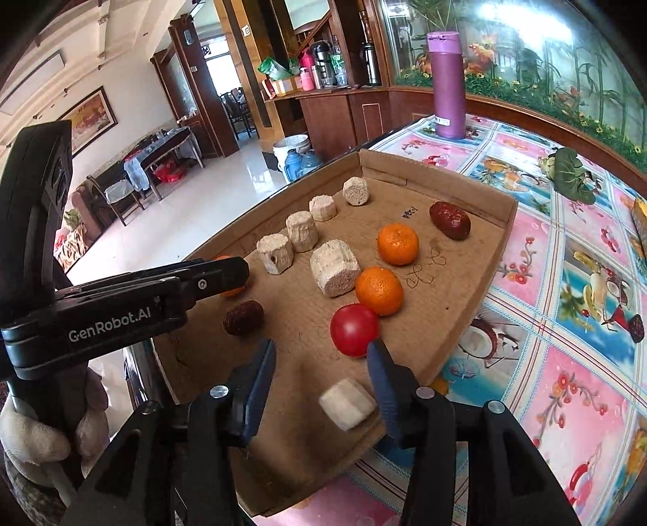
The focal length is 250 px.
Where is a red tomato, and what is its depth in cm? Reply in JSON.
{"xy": [354, 328], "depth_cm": 13.6}
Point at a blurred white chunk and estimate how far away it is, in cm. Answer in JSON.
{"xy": [347, 402], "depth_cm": 11.1}
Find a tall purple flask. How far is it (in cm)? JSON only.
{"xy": [447, 85], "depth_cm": 29.0}
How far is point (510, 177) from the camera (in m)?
0.25
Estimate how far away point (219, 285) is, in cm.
12.7
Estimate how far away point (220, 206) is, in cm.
203.9
